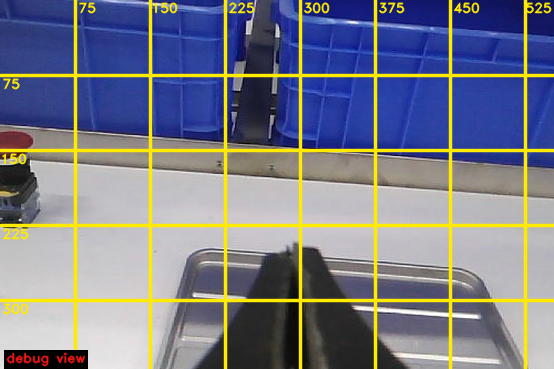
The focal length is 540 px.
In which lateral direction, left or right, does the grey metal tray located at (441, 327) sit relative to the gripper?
right

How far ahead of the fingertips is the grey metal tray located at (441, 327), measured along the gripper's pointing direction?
roughly 228 mm

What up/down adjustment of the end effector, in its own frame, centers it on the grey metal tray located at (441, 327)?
193 mm down

